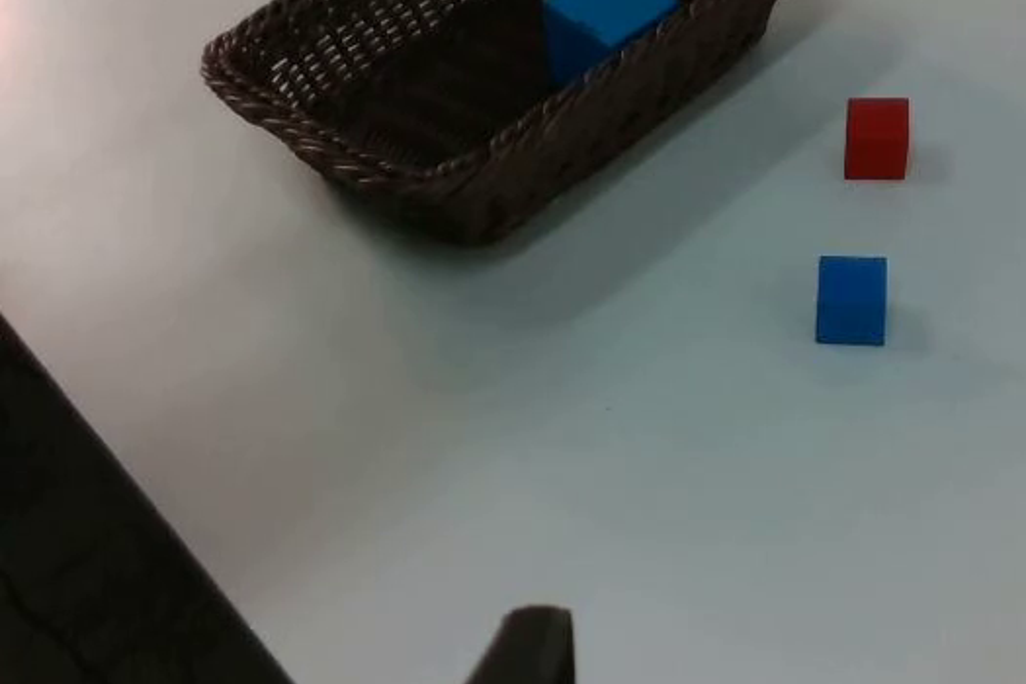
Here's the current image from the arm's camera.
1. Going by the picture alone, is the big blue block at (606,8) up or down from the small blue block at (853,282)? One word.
up
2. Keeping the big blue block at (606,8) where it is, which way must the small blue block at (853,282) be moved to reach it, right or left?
left
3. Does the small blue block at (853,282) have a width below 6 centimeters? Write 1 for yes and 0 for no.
1
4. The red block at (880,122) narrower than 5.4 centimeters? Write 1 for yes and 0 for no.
1
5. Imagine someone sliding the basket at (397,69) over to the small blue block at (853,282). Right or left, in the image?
right
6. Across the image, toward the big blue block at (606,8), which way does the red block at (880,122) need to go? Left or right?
left
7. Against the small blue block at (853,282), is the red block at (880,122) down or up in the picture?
up
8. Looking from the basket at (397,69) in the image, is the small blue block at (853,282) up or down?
down
